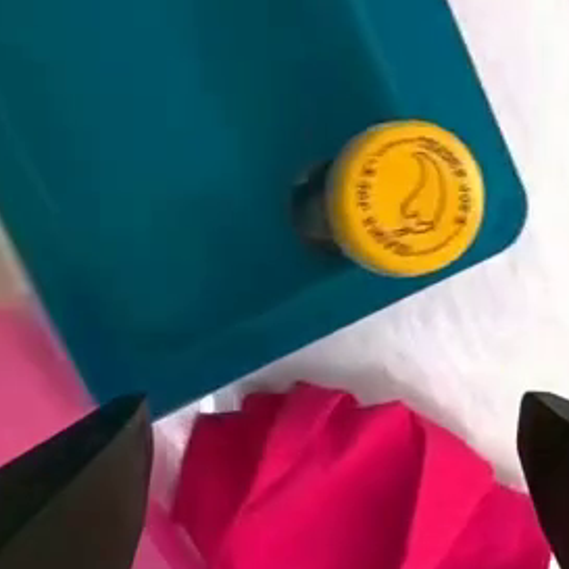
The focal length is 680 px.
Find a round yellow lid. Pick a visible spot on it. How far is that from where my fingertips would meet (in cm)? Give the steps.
Where the fingertips would meet: pixel (341, 421), depth ≈ 10.9 cm
Round yellow lid: pixel (403, 178), depth ≈ 21.3 cm
Forward = object depth - fingertip depth = 21.3 - 10.9 = 10.4 cm
Right of the fingertips ≈ 3.0 cm
Down from the fingertips ≈ -5.8 cm
Straight-line distance = √(forward² + right² + down²) = √(10.4² + 3.0² + (-5.8)²) = 12.3 cm
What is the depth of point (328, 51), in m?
0.314
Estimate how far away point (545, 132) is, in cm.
33.2
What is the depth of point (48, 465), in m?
0.079
